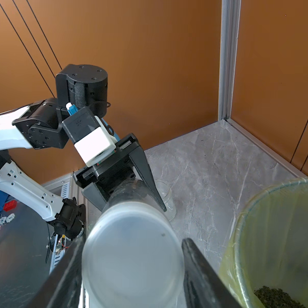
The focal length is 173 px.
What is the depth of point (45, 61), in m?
0.586
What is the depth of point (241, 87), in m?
0.713
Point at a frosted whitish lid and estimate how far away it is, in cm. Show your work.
Position in the image: (132, 253)
Edges: (82, 254), (183, 254)
Size in the image = 183 - 82 = 101 px
Physical size: about 4.8 cm
Distance = focal length * physical size / size in the image = 173 * 4.8 / 101 = 8.2 cm
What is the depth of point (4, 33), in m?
0.520
